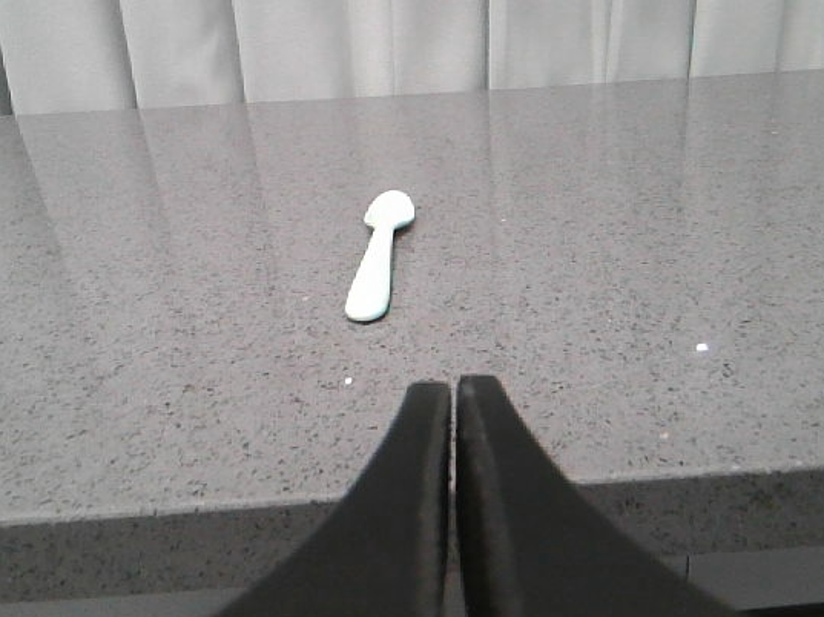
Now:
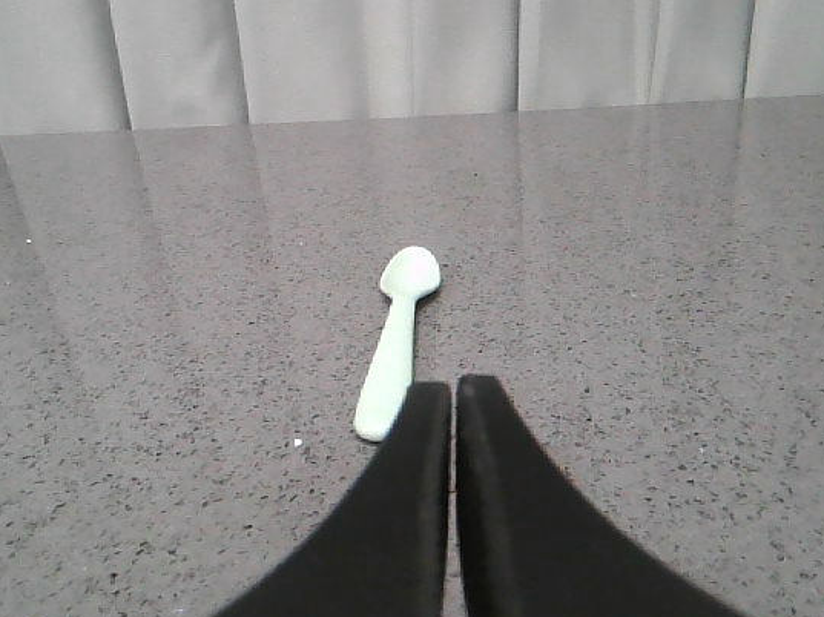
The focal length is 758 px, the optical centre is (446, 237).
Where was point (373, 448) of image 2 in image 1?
[360, 332]
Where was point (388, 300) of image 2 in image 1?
[371, 230]
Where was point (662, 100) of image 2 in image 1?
[616, 79]
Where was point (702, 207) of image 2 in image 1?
[638, 162]
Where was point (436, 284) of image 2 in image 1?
[411, 219]
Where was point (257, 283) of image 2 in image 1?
[261, 222]
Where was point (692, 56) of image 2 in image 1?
[643, 39]
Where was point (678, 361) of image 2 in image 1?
[602, 267]
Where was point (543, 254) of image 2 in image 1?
[502, 197]
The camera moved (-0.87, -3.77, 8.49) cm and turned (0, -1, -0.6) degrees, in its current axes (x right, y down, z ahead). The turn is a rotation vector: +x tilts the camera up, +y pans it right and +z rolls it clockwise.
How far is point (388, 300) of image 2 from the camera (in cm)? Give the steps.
Match in image 1: (371, 230)
Lens distortion: small
Corrected for the turn = (371, 230) rotated by (0, 1, 0.6) degrees = (384, 229)
Shift in y = 229 − 300 = -71 px
Pixels from centre = 229 − 237 = -8 px
Depth = (focal length × move down − pixels from centre × move ahead) ÷ shift = (758 × (-3.77) − (-8) × 8.49) ÷ (-71) = (-2857.66 − (-67.92)) ÷ (-71) = -2789.74 ÷ (-71) = 39.3 cm
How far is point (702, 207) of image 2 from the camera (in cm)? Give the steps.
Match in image 1: (638, 162)
Lens distortion: small
Corrected for the turn = (638, 162) rotated by (0, 1, 0.6) degrees = (653, 164)
Shift in x = 653 − 702 = -49 px
Pixels from centre = 653 − 446 = 207 px
Depth = (focal length × move right − pixels from centre × move ahead) ÷ shift = (758 × (-0.87) − 207 × 8.49) ÷ (-49) = (-659.46 − 1757.43) ÷ (-49) = -2416.89 ÷ (-49) = 49.3 cm
